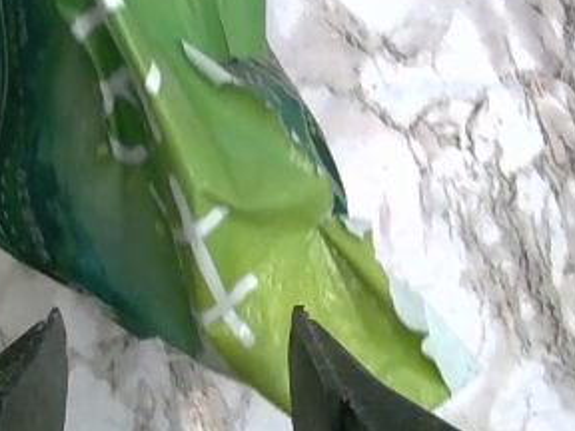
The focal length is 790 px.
The z-distance from the camera to the spot at [286, 294] is 16.8 centimeters.
From the viewpoint of this photo, the spot at [8, 50] is 21.3 centimeters away.
Checking the spot at [328, 80] against the spot at [296, 234], the farther from the camera turns out to be the spot at [328, 80].
The spot at [436, 282] sits 37.7 centimeters from the camera.
The distance between the lens and the spot at [42, 284] is 32.1 centimeters.
The spot at [42, 284] and the spot at [328, 80] are 16.1 centimeters apart.
